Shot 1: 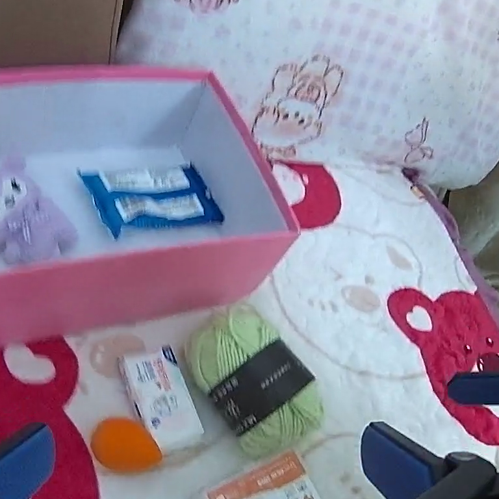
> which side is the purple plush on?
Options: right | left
left
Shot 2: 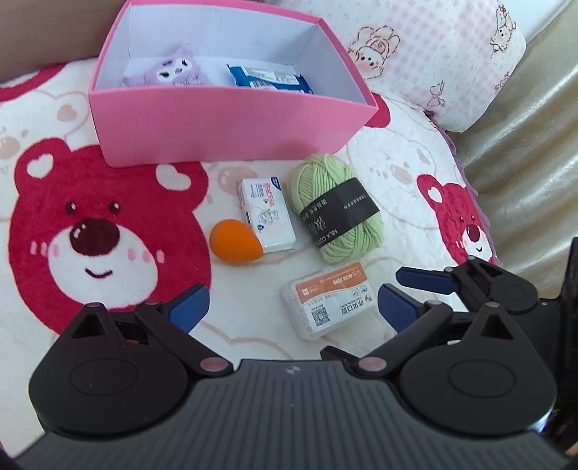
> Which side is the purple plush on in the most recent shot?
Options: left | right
left
